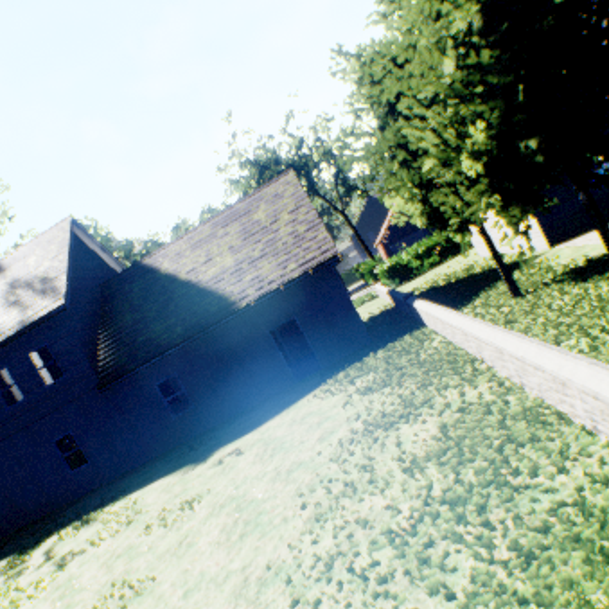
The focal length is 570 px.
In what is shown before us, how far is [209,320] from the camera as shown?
21.5 metres

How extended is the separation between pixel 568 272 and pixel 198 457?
11.4m

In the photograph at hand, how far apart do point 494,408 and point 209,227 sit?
19.4m

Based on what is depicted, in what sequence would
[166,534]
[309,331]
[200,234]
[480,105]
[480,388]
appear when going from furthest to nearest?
[200,234]
[309,331]
[166,534]
[480,388]
[480,105]

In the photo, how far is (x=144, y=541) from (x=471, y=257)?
25690 millimetres

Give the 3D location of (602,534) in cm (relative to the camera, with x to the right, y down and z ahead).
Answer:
(234, 184, 463)

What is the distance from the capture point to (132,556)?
10669 mm

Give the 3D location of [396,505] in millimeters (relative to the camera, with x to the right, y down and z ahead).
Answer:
(1110, 2518, 7070)

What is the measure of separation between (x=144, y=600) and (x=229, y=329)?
45.3 ft

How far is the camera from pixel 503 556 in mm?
5067

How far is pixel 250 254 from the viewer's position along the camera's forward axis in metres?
23.2

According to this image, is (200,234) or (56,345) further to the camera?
(200,234)

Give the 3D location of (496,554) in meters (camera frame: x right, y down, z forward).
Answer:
(1.70, 2.25, 5.15)

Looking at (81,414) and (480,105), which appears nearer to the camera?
(480,105)

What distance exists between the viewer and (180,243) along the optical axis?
26.1m

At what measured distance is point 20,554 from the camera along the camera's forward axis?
1644 centimetres

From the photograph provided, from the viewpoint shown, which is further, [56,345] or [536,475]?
[56,345]

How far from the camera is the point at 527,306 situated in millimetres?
13835

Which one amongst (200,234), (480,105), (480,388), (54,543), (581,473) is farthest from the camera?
(200,234)

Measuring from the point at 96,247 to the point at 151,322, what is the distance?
779 centimetres

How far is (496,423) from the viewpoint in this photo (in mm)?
7969

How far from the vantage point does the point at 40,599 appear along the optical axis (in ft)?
36.0

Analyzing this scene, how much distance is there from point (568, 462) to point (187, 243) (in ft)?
71.5
